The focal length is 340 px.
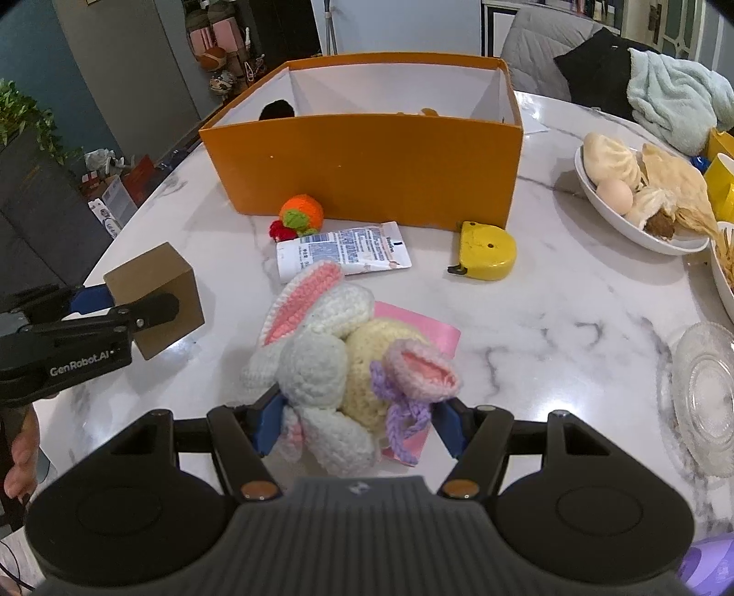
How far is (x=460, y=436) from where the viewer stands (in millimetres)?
94

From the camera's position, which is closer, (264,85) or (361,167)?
(361,167)

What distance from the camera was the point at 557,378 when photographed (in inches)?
8.82

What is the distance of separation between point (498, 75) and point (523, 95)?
0.738ft

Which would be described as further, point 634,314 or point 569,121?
point 569,121

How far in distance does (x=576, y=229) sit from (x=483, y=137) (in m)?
0.160

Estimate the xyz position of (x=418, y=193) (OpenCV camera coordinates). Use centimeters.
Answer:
(4.9, -10.2, 28.7)

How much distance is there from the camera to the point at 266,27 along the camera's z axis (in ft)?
6.990

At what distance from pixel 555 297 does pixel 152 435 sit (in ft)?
0.960

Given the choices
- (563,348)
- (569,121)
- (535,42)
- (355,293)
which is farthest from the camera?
(535,42)

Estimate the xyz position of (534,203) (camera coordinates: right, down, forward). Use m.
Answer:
(0.186, -0.116, 0.326)

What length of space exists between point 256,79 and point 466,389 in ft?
10.047

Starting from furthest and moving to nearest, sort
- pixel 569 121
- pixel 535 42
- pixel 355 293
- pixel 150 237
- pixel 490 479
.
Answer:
pixel 535 42, pixel 569 121, pixel 150 237, pixel 355 293, pixel 490 479

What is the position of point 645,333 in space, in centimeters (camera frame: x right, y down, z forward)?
(25.0, 2.0, 22.7)

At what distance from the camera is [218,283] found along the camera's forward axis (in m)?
0.320

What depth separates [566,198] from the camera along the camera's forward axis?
326 millimetres

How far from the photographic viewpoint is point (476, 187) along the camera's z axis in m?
0.263

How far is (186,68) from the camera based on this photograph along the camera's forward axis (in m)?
1.899

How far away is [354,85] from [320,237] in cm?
26.4

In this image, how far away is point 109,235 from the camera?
146.6 cm

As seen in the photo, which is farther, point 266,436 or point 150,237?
point 150,237

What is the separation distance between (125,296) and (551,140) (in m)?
0.527

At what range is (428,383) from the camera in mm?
109
